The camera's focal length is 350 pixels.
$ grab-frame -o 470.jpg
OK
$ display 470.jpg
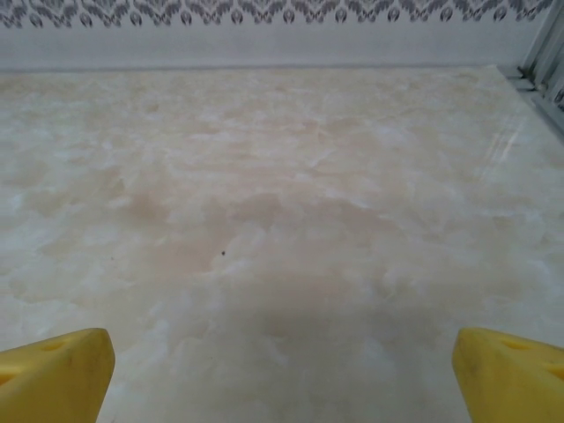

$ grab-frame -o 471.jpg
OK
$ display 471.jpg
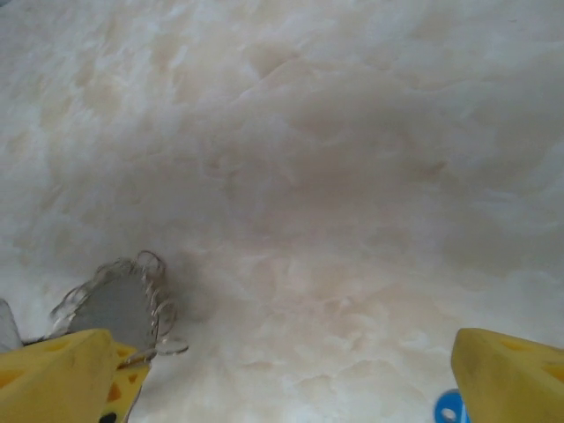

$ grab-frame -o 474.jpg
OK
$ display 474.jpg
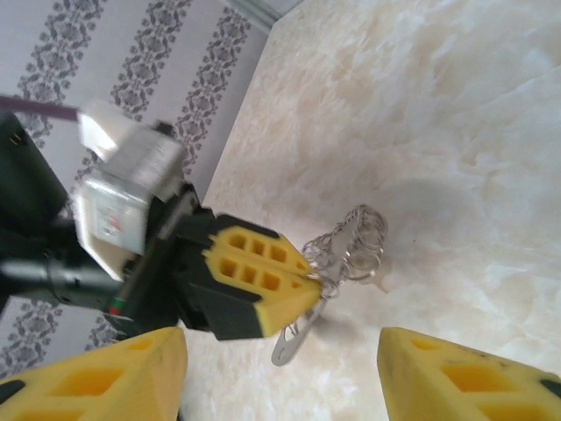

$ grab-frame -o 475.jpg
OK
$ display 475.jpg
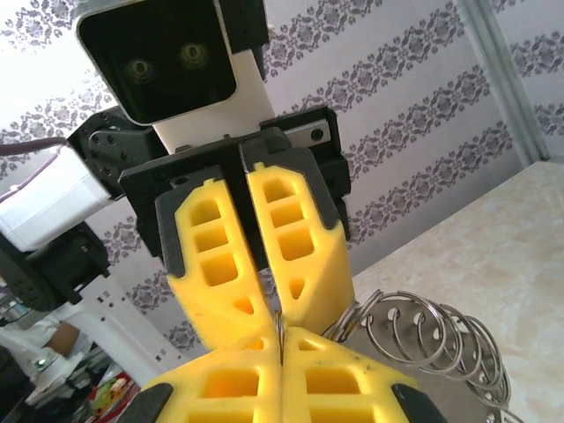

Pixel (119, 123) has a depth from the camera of 23.8 cm.
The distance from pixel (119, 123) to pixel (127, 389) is 88.2 cm.
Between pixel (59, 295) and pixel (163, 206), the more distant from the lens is pixel (59, 295).
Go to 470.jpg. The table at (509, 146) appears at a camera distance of 29.3 cm.
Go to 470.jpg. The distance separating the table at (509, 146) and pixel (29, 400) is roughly 34.6 cm.
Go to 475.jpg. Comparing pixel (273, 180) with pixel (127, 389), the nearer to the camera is pixel (273, 180).
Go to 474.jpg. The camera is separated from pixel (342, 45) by 45.7 cm.
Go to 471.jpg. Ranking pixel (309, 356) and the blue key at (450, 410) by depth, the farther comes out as pixel (309, 356).
